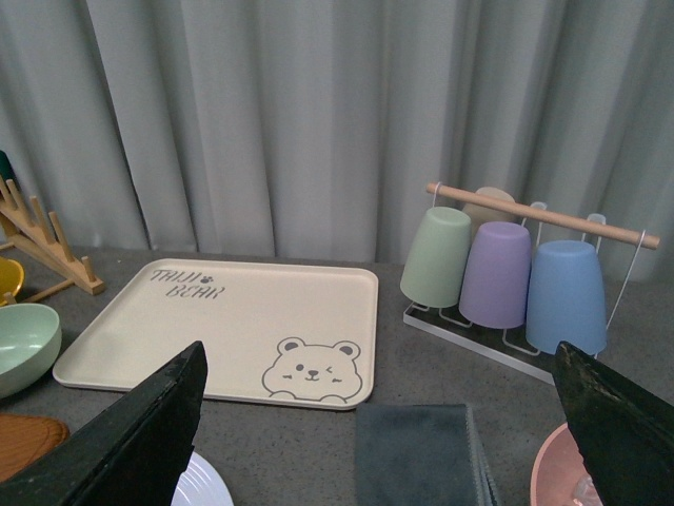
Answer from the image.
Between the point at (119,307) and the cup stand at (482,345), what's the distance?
Straight line: 19.8 inches.
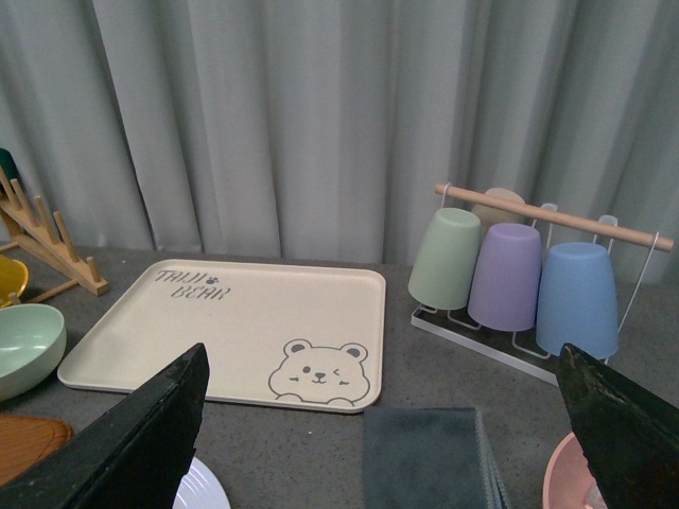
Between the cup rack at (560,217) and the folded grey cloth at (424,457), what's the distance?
Straight line: 11.4 inches.
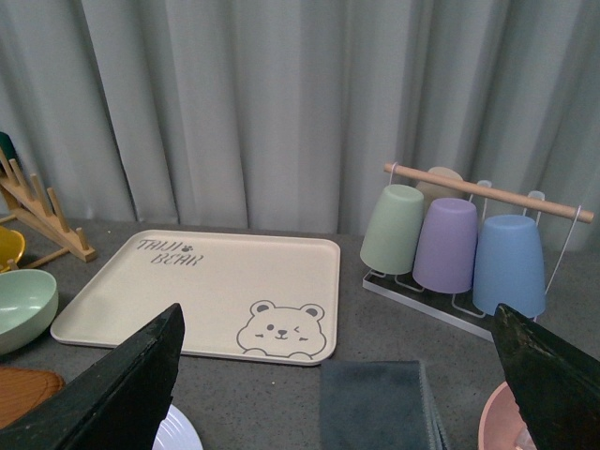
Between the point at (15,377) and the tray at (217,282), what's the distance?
Straight line: 10.4 inches.
